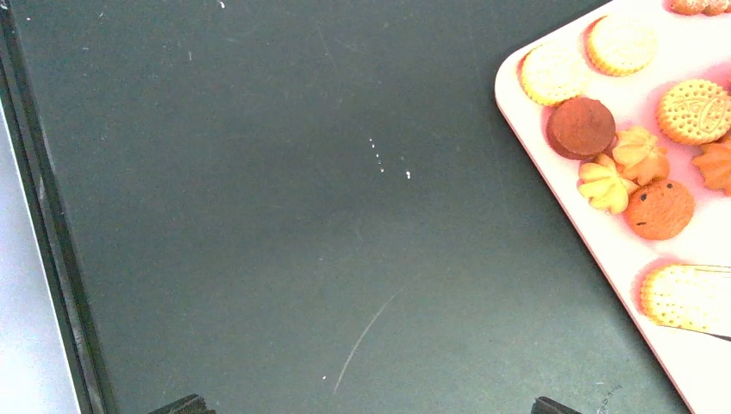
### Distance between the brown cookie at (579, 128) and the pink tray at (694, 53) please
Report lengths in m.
0.115 metres

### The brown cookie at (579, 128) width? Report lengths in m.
0.046 metres

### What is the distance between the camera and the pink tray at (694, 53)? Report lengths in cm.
28.0 centimetres

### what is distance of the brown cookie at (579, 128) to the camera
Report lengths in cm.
26.2 centimetres

